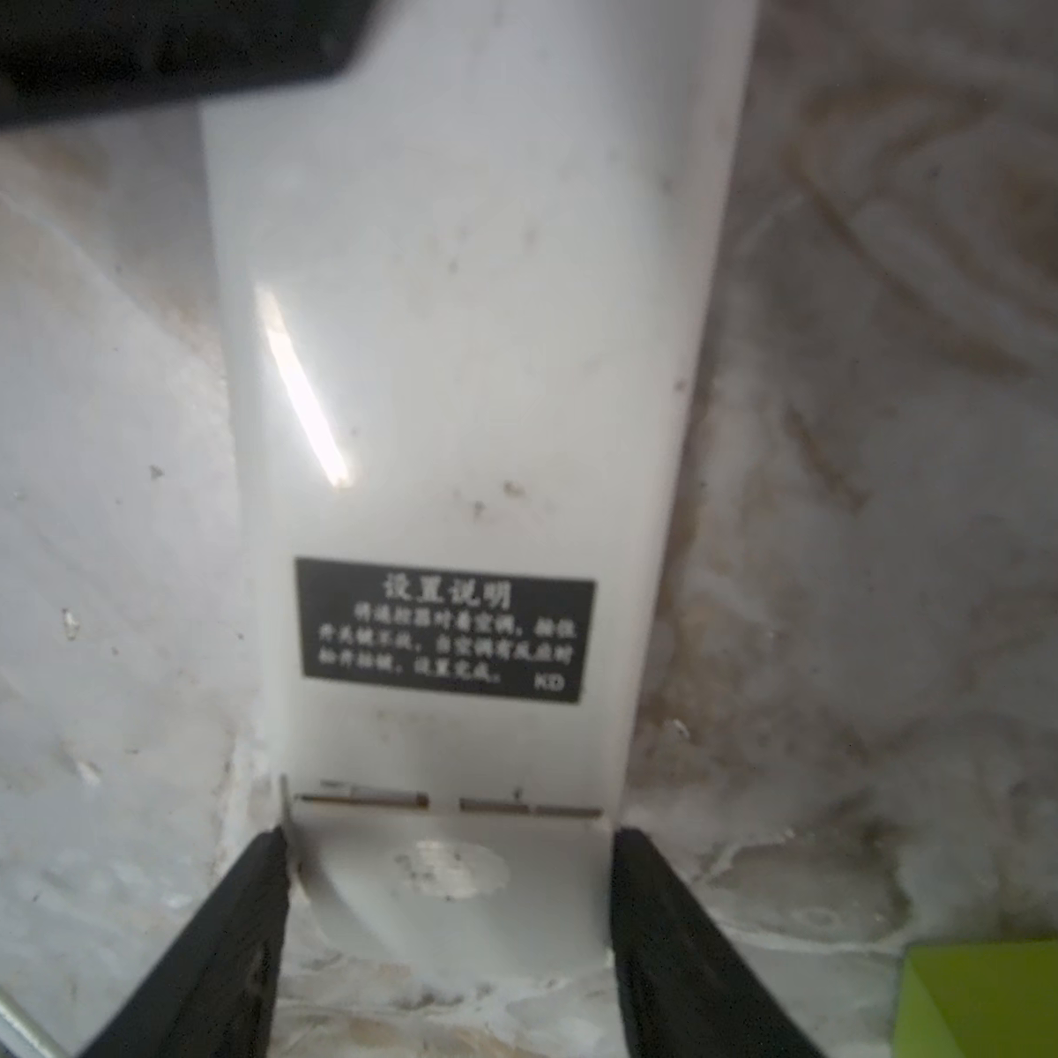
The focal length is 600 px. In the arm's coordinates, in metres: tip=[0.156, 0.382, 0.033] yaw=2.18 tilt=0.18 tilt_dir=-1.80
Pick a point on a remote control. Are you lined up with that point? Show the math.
Remote control: pixel (457, 365)
Spot straight below the gripper: (440, 862)
Gap right in the picture ~ 0.003 m
Gap up in the picture ~ 0.073 m
Picture right, in the arm's axes = (cos(yaw), sin(yaw)) = (cos(2.18), sin(2.18)) = (-0.572, 0.820)
Picture up, in the arm's axes = (-sin(yaw), cos(yaw)) = (-0.820, -0.572)
Move = gap right * picture right + gap up * picture up = 0.003 * (-0.572, 0.820) + 0.073 * (-0.820, -0.572) = (-0.062, -0.039) m
Goal = tip + move = (0.156, 0.382) + (-0.062, -0.039) = (0.094, 0.343) m
Length of the move = sqrt((-0.062)**2 + (-0.039)**2) = 0.073 m
Lined up (within 0.02 m)? 0.073 >= 0.02, so no
